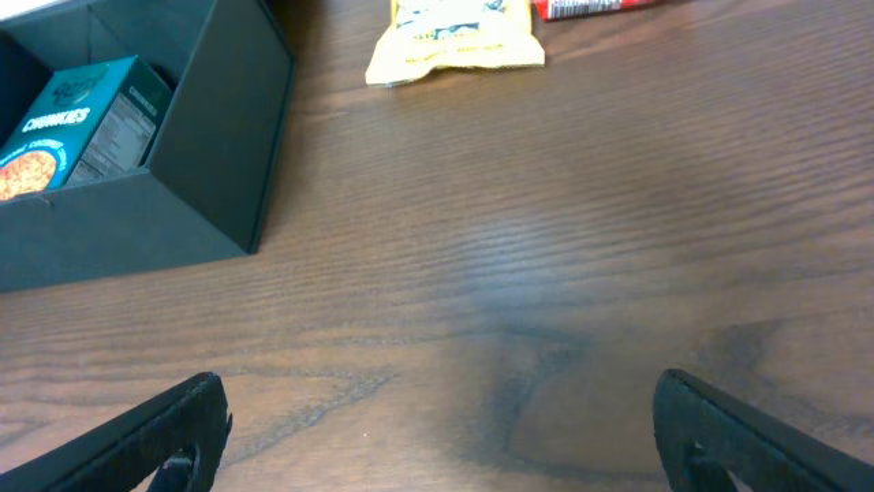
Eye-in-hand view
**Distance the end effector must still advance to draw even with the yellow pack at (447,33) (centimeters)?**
23

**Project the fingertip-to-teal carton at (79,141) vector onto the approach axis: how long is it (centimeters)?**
21

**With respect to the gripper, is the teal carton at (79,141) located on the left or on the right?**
left

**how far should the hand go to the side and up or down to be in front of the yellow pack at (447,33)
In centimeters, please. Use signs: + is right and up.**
(1, 8)

